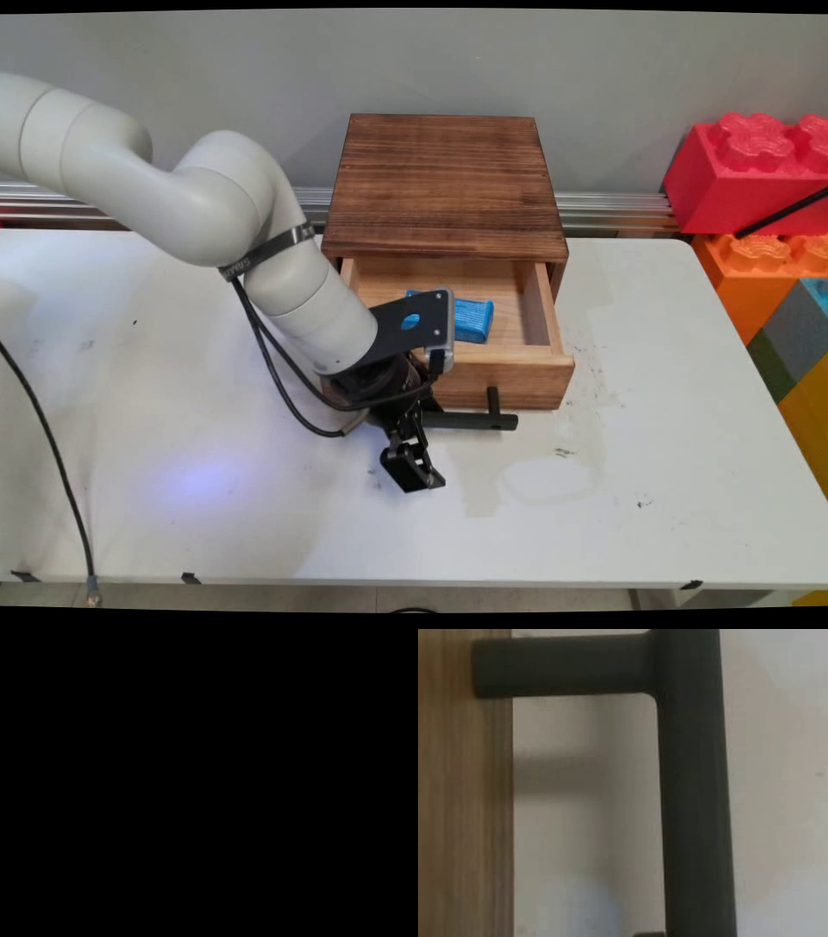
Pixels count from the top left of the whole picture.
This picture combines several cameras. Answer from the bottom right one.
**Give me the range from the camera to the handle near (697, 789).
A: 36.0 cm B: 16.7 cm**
B: 16.7 cm

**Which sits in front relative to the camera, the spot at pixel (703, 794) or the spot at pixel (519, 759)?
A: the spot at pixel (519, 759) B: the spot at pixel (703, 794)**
B: the spot at pixel (703, 794)

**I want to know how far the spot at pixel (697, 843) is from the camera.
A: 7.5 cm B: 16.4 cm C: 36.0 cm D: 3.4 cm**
B: 16.4 cm

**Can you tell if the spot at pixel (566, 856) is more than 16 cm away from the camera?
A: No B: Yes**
B: Yes

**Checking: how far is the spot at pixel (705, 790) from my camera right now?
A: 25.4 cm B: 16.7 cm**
B: 16.7 cm

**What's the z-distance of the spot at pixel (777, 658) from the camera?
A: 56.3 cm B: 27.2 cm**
B: 27.2 cm

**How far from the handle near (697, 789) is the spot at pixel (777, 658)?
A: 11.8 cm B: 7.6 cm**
A: 11.8 cm

